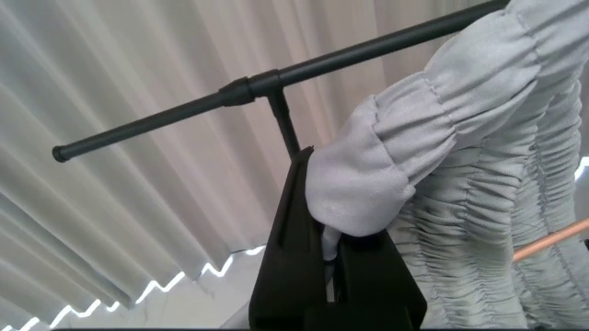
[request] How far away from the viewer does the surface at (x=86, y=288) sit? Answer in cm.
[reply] Looks like 161.9 centimetres.
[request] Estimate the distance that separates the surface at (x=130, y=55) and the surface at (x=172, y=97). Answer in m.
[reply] Roughly 0.193 metres in a straight line.
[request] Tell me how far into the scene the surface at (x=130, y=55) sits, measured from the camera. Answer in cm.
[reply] Its depth is about 103.3 centimetres.
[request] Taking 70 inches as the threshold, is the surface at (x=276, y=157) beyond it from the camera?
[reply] no
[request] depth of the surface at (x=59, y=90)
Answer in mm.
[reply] The surface at (x=59, y=90) sits about 1086 millimetres away.
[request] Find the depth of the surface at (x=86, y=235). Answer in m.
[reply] About 1.497 metres.
